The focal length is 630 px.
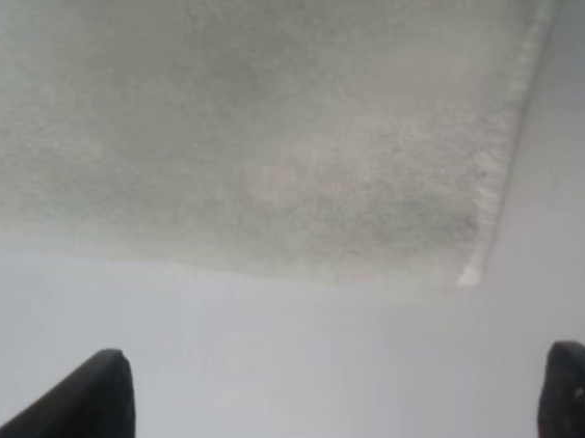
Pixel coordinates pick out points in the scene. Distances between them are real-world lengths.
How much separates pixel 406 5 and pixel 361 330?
0.09 m

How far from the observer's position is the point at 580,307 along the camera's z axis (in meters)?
0.17

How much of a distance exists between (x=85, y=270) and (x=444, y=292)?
100 mm

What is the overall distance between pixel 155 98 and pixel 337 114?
0.04 m

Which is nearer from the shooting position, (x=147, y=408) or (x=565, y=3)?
(x=565, y=3)

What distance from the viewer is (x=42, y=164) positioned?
0.546 ft

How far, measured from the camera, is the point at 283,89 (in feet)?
0.51

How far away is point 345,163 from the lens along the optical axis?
161 millimetres

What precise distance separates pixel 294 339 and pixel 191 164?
59mm

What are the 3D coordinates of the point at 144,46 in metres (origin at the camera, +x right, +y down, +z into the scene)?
(-0.035, -0.041, 0.152)

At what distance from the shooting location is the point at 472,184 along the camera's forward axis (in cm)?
16.2

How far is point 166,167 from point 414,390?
3.84 inches

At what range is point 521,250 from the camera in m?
0.17

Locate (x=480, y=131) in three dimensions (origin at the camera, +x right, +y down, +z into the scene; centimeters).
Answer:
(4.7, -2.2, 15.6)

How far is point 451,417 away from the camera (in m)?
0.19

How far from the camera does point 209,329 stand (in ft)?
0.60

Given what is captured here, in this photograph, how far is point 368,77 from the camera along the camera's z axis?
152mm

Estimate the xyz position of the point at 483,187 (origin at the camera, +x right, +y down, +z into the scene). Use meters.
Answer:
(0.049, -0.008, 0.162)

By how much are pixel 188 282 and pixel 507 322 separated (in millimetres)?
90

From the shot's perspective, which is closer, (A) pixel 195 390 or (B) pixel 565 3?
(B) pixel 565 3
